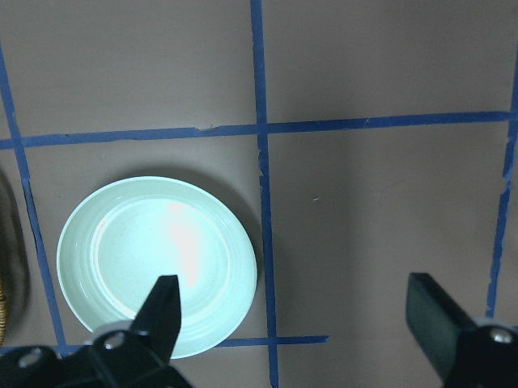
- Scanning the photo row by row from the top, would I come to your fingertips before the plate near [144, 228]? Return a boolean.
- False.
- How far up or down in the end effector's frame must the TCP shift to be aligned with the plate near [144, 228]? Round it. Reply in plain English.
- It's 0.04 meters down in the gripper's frame.
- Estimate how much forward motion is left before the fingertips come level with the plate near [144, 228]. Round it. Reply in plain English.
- Roughly 0.22 meters.
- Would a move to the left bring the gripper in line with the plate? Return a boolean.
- True
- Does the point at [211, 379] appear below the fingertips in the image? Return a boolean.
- True.
